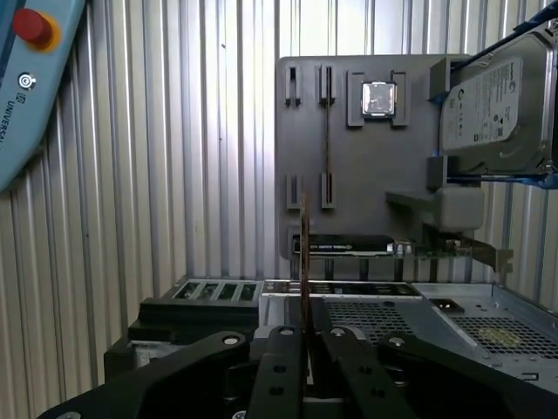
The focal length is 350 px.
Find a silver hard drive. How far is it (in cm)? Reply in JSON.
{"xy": [497, 121], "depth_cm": 26.6}
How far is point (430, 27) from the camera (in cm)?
35.9
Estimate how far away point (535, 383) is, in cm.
22.0
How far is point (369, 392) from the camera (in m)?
0.077
